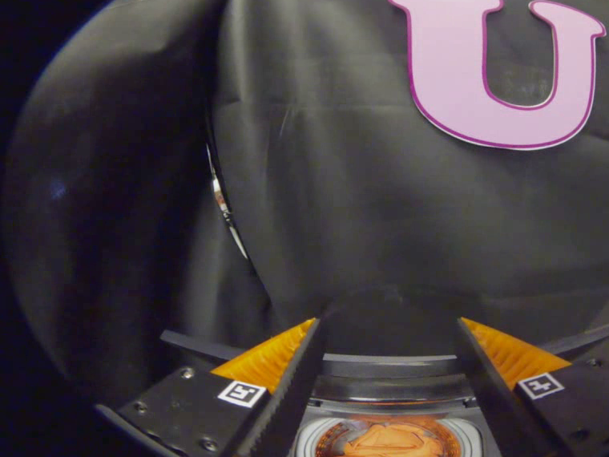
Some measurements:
From where the picture was taken, the spot at [304, 306] is about 434 mm away.
Of the two, the spot at [451, 270] and the spot at [417, 174], the farther is the spot at [451, 270].
In the real scene, the spot at [563, 297] and the spot at [514, 127] are separated by 366 mm, point to point.
Of the pair the spot at [597, 106] and the spot at [563, 297], the one farther out is the spot at [563, 297].
